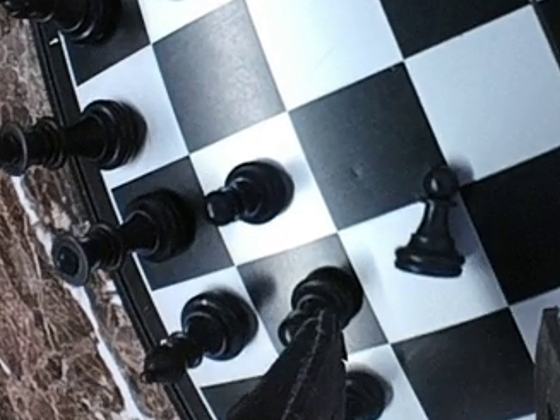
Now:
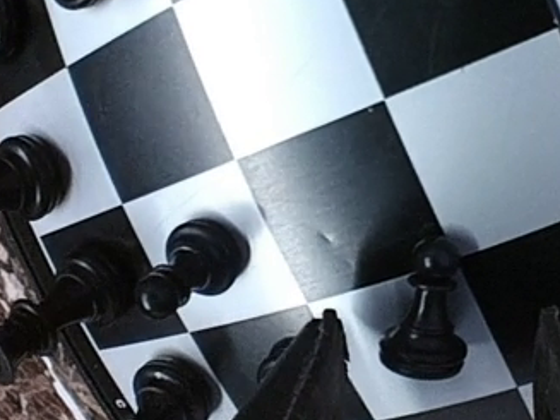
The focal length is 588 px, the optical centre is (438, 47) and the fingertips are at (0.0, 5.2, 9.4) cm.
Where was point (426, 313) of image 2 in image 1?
[433, 221]
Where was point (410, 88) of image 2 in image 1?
[422, 51]
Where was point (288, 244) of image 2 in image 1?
[324, 179]
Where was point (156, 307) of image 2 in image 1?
[219, 213]
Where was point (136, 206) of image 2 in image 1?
[200, 155]
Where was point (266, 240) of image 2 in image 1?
[306, 177]
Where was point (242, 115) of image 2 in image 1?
[292, 77]
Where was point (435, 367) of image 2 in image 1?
[441, 267]
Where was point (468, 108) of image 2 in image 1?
[466, 66]
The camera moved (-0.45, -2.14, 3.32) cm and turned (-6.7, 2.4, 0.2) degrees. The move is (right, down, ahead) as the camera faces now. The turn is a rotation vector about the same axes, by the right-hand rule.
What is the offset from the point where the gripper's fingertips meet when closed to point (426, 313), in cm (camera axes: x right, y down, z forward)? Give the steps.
In image 1: (433, 221)
Lens distortion: significant, but it mostly cancels in the depth
With the camera's turn undone = (433, 221) rotated by (6.7, -2.4, -0.2) degrees = (409, 149)
Shift in y = 149 - 313 = -164 px
Pixels from centre = 149 - 47 = 102 px
Depth = (focal length * move down - pixels from centre * move ahead) / shift = (588 * (-2.14) - 102 * 3.32) / (-164) = (-1258.32 - 338.64) / (-164) = -1596.96 / (-164) = 9.7 cm
Right of the camera ≈ -0.2 cm
Down from the camera ≈ 4.7 cm
Offset = (right, down, depth) - fingertips = (-0.2, 4.7, 9.7) - (0.0, 5.2, 9.4) = (-0.2, -0.5, 0.3) cm
Is that point where the fingertips would close? maybe
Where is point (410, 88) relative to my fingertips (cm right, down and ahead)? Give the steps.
In image 1: (422, 51)
Lens distortion: small
With the camera's turn undone = (422, 51) rotated by (6.7, -2.4, -0.2) degrees = (397, -18)
Shift in y = -18 - 88 = -106 px
Pixels from centre = -18 - 47 = -65 px
Depth = (focal length * move down - pixels from centre * move ahead) / shift = (588 * (-2.14) - (-65) * 3.32) / (-106) = (-1258.32 - (-215.8)) / (-106) = -1042.52 / (-106) = 9.8 cm
Right of the camera = (x - centre x) * depth / focal length = (410 - 438) * 9.8 / 588 = -0.5 cm
Down from the camera = (y - centre y) * depth / focal length = (88 - 47) * 9.8 / 588 = 0.7 cm
Offset = (right, down, depth) - fingertips = (-0.5, 0.7, 9.8) - (0.0, 5.2, 9.4) = (-0.5, -4.5, 0.4) cm
Is that point where the fingertips would close? no
